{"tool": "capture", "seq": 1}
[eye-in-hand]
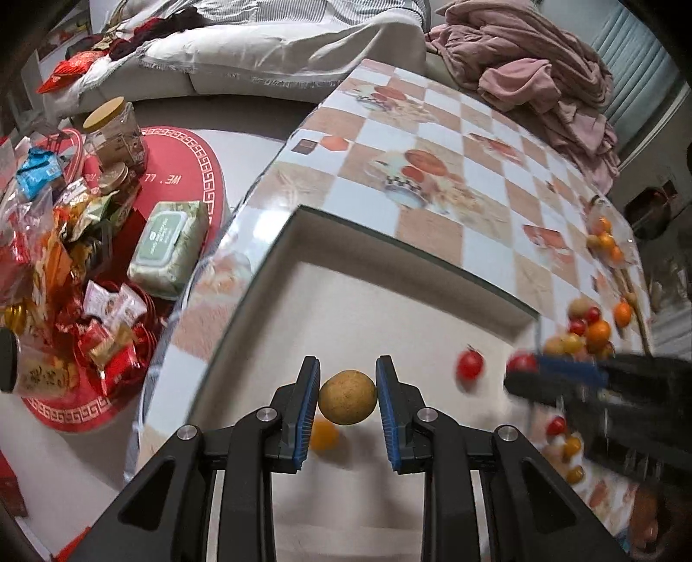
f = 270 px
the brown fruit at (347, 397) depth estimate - 11 cm.
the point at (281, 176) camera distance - 22 cm.
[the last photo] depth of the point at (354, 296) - 19 cm.
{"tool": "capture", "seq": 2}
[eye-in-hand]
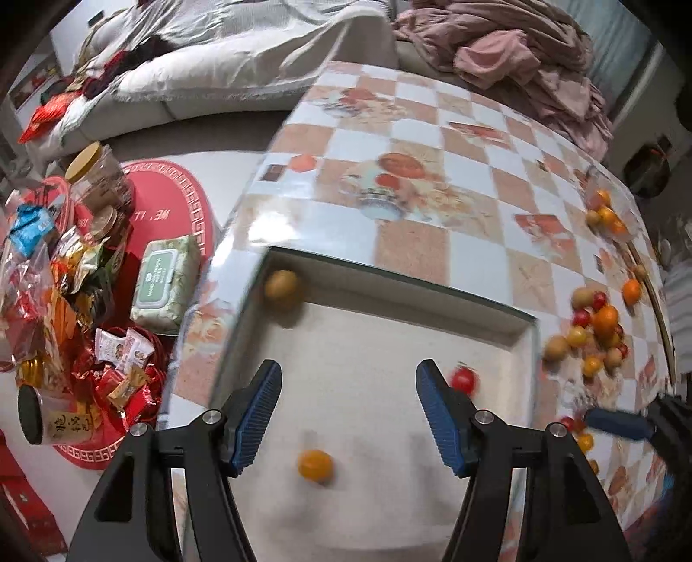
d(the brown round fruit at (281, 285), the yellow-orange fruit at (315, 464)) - 12 cm.
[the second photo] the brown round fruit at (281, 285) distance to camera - 17 cm.
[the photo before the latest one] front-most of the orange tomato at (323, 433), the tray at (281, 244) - The orange tomato.
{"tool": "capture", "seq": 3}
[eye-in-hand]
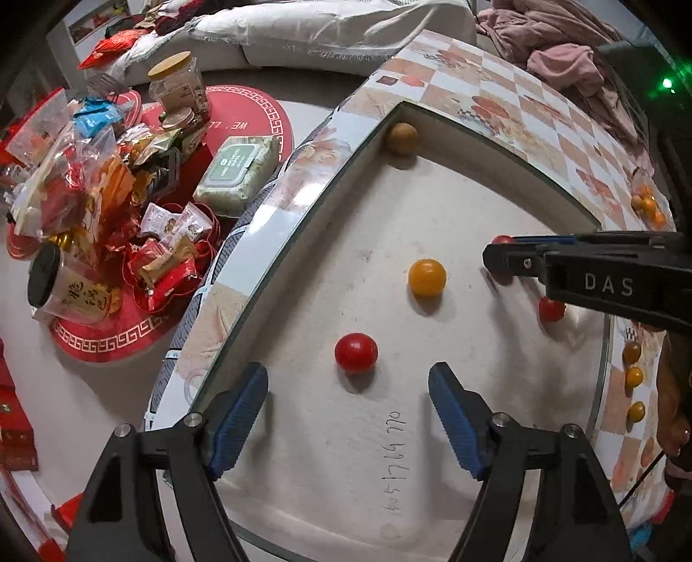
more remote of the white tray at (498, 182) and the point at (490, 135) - The point at (490, 135).
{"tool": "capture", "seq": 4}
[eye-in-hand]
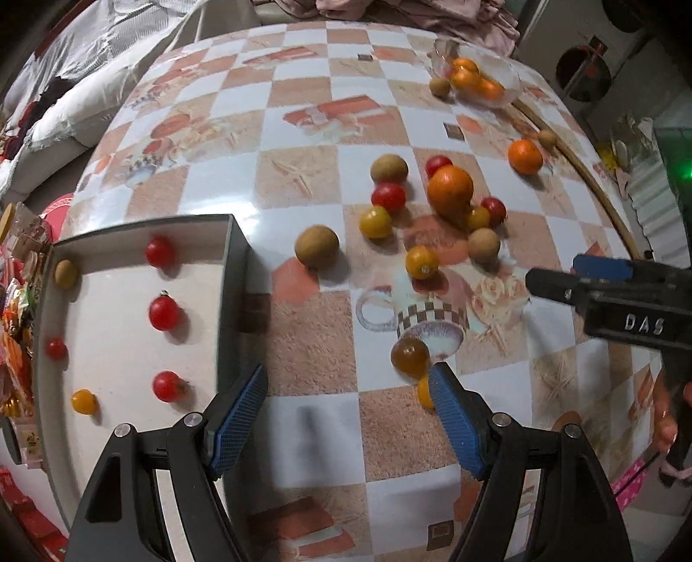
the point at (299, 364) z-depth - 15 cm.
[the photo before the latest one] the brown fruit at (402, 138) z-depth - 17 cm.
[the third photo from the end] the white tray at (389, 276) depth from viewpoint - 17 cm.
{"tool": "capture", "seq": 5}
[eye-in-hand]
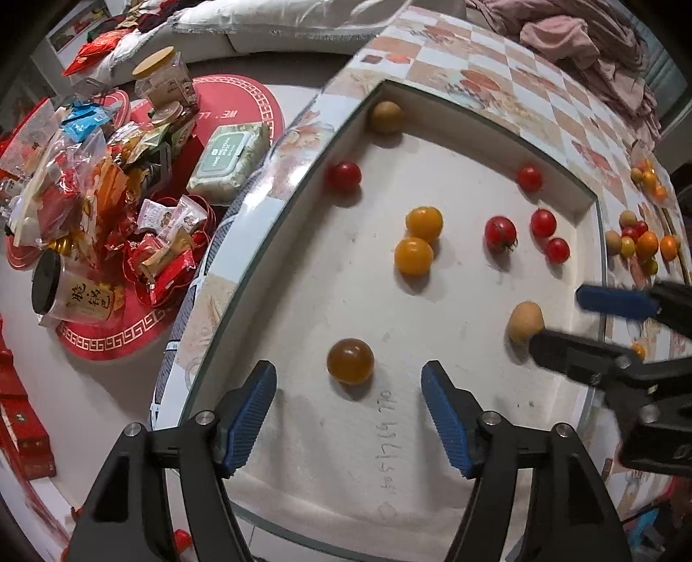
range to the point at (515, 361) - 14 cm.
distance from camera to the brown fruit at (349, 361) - 12 cm.
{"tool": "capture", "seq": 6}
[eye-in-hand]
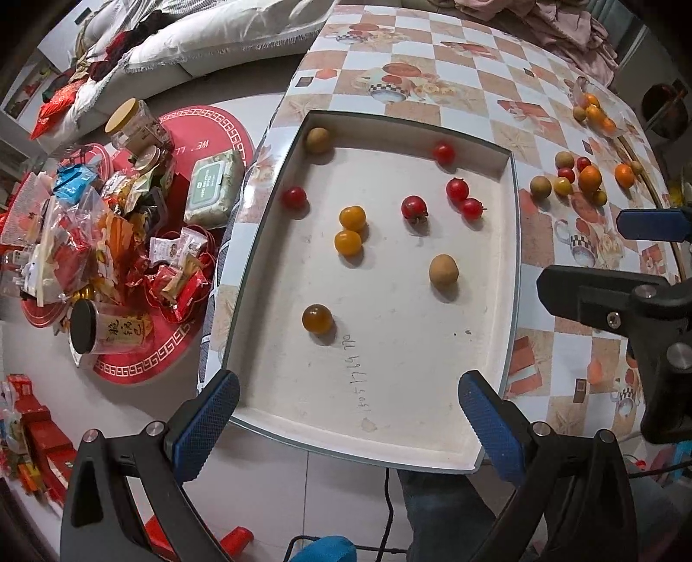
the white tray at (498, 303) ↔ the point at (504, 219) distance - 8 cm.
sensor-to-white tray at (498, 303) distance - 20 cm.
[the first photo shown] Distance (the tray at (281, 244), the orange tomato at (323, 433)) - 12 cm.
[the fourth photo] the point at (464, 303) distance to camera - 17 cm.
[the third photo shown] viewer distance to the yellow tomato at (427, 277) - 13 cm.
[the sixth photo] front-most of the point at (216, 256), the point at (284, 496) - The point at (216, 256).
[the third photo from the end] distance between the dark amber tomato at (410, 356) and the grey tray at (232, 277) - 11 cm.
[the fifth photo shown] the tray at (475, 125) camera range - 16 cm.
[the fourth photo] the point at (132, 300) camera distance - 15 cm.
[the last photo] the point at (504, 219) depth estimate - 21 cm.
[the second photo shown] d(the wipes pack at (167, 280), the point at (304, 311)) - 27 cm.
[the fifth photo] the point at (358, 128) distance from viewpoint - 16 cm.
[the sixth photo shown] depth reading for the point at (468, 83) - 26 cm.
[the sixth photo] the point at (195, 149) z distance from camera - 50 cm.
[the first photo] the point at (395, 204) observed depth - 23 cm.
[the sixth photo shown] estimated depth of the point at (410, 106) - 25 cm.
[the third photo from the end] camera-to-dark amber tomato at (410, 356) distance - 14 cm.
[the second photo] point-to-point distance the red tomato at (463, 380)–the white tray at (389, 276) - 9 cm.
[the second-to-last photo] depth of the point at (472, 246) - 16 cm.
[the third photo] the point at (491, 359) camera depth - 14 cm.
